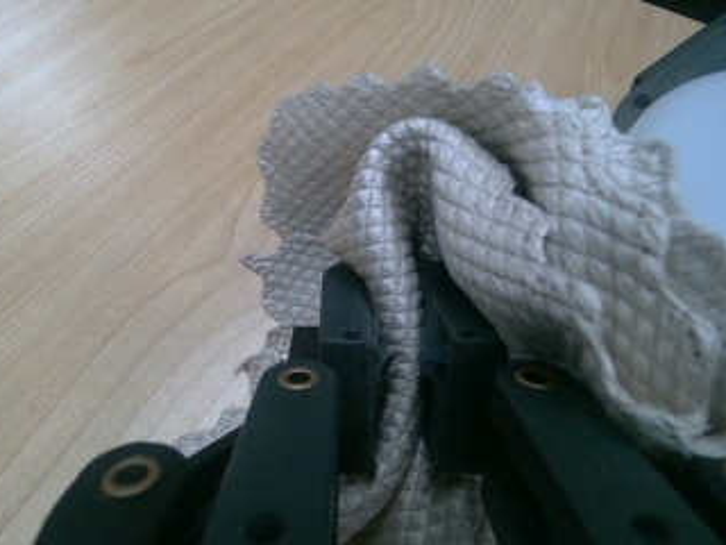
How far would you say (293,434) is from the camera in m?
0.06

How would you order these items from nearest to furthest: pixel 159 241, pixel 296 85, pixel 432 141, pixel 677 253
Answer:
pixel 677 253, pixel 432 141, pixel 159 241, pixel 296 85

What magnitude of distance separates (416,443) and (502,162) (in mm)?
52

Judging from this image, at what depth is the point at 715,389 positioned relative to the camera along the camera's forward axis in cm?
6.2

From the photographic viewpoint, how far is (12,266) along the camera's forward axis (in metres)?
0.17

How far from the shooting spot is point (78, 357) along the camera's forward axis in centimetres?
15.7

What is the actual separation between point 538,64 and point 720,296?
0.28m

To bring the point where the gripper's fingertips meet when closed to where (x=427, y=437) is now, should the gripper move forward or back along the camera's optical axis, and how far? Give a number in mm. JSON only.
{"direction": "back", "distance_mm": 26}

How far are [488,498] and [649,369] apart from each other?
0.03 m

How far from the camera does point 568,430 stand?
62 millimetres

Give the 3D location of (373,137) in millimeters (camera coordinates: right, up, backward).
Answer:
(2, 26, -96)

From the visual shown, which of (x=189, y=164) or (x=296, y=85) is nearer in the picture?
(x=189, y=164)

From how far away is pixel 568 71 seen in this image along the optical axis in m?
0.30

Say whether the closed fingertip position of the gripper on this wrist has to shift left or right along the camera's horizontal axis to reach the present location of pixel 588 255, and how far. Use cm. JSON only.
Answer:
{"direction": "right", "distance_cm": 2.9}

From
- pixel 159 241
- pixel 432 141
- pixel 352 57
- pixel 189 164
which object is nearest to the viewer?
pixel 432 141

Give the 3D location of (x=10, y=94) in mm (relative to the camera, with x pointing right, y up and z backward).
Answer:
(-161, 81, -215)

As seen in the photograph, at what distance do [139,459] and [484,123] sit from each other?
75mm

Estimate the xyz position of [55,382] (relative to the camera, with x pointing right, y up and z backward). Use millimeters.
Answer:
(-98, -35, -152)

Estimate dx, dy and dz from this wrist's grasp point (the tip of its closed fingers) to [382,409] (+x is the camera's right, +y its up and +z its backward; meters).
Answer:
(0.000, -0.017, 0.025)

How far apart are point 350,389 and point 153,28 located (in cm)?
25.8

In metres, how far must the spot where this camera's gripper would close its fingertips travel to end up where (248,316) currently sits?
0.08

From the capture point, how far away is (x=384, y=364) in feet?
0.29

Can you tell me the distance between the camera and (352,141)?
0.321ft

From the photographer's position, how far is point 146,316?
16.9 centimetres

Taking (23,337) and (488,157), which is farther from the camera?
(23,337)

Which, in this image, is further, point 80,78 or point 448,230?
point 80,78

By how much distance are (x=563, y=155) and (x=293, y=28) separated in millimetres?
245
